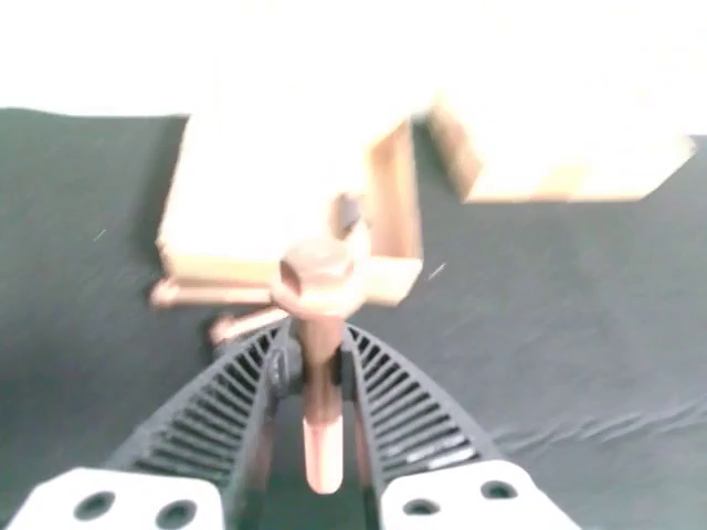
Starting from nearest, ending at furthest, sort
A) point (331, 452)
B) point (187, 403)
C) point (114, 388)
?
point (187, 403) → point (331, 452) → point (114, 388)

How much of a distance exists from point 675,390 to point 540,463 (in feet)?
0.461

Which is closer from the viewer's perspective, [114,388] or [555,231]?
[114,388]

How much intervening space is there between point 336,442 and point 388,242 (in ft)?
0.754

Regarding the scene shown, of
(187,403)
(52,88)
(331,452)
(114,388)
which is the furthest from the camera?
(52,88)

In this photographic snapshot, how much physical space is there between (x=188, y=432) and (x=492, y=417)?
27.2 centimetres

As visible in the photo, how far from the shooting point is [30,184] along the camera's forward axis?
12.61 inches

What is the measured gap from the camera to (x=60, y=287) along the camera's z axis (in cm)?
29.2

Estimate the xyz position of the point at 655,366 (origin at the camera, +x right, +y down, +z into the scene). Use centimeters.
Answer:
(23.6, 8.1, 38.0)

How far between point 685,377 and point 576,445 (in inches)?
4.96

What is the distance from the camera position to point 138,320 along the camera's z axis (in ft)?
0.965

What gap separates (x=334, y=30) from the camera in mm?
403

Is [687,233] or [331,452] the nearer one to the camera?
[331,452]

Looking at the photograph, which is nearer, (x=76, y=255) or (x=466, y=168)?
(x=76, y=255)

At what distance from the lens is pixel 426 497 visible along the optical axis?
7.3 centimetres

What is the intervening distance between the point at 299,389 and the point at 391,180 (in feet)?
0.958

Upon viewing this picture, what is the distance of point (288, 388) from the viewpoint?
12.0cm

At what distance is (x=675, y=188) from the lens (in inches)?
19.87

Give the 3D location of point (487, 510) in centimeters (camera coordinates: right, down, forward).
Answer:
(2.0, 3.6, 7.1)

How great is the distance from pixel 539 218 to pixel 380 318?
0.600ft

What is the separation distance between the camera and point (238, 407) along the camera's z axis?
0.097 meters

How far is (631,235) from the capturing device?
0.448 meters

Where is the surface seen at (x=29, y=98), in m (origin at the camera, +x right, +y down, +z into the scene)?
(-0.247, -0.126, 0.397)
